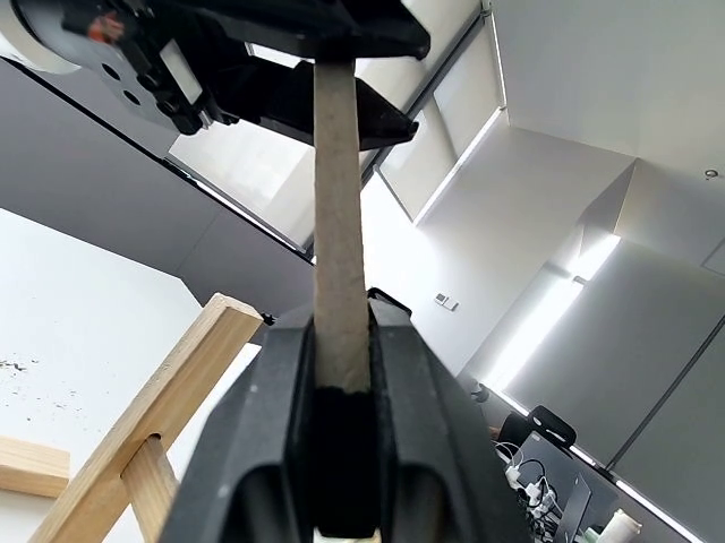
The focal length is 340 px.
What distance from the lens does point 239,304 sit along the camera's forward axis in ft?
0.78

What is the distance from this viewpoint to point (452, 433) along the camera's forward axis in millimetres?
56

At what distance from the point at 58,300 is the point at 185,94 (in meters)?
0.51

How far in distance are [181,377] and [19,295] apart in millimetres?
433

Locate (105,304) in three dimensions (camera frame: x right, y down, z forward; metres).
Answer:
(-0.419, 0.024, 0.589)

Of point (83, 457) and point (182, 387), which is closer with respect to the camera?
point (182, 387)

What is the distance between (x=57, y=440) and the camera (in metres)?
0.32

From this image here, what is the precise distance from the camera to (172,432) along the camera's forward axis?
0.727 feet

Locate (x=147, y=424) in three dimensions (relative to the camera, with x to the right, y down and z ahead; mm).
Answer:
(-122, 80, 206)

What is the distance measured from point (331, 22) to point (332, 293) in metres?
0.10

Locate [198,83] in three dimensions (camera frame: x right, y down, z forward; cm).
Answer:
(-7.5, -10.3, 17.1)

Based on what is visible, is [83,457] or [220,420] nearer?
[220,420]

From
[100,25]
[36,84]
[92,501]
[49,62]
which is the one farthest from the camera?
[36,84]

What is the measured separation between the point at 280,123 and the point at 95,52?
0.08 m

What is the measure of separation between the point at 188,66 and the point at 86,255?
714mm

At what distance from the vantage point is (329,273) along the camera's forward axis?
3.39 inches

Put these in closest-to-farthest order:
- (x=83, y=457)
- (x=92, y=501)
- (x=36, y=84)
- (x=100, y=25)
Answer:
(x=100, y=25), (x=92, y=501), (x=83, y=457), (x=36, y=84)

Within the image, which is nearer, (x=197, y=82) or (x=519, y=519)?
(x=519, y=519)

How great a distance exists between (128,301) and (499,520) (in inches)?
29.27

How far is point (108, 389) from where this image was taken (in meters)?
0.42

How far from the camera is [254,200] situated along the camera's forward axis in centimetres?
179.5

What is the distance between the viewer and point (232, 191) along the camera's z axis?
168.8 cm

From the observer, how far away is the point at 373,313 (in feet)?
0.28
